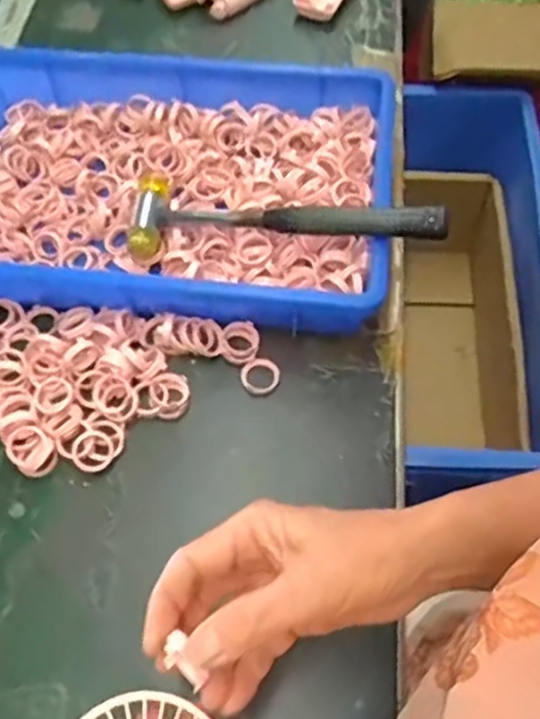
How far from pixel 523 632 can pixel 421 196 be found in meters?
0.78

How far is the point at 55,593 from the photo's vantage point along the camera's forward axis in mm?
424

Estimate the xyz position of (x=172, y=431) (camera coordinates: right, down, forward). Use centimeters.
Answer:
(-7.0, 5.2, 47.5)

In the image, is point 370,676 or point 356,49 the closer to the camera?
point 370,676

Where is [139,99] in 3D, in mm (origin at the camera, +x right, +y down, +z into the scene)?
(-118, -233, 604)

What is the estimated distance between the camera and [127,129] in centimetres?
60.6

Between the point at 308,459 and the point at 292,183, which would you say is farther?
the point at 292,183

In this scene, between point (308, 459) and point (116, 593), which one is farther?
point (308, 459)

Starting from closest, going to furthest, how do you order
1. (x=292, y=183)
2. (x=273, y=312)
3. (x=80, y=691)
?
(x=80, y=691)
(x=273, y=312)
(x=292, y=183)

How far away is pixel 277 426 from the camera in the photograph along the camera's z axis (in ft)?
1.58

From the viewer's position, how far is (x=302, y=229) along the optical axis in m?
0.50

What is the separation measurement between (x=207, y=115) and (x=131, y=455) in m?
0.31

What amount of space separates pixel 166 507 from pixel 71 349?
13.6cm

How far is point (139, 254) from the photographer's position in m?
0.53

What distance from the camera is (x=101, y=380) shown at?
0.48 metres

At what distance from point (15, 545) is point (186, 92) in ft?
1.35

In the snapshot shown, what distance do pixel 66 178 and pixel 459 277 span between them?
0.60 meters

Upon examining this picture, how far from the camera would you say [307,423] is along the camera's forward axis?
1.586 ft

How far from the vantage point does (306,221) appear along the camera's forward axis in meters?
0.49

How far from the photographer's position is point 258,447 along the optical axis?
474 mm

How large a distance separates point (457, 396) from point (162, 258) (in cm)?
52.3

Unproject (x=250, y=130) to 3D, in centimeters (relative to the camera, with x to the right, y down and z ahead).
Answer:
(-1.7, -19.9, 58.7)

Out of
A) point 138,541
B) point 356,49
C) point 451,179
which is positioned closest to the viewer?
point 138,541
